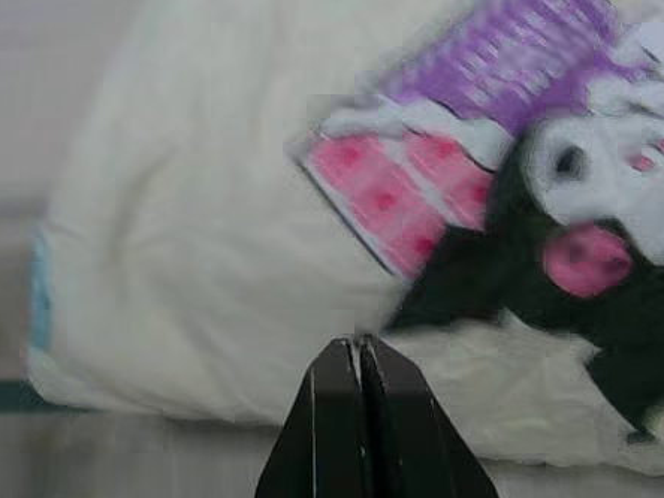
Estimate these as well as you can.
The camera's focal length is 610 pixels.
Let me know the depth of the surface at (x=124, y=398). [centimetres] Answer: Roughly 37 cm
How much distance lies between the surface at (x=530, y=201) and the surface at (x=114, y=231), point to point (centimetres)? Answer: Roughly 23 cm
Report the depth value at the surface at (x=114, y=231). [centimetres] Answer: Roughly 35 cm
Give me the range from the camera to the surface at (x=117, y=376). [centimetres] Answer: Roughly 37 cm
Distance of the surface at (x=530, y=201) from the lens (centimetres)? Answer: Roughly 33 cm
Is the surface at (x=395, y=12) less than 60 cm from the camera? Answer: Yes
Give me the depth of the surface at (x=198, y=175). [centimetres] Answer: Roughly 34 cm
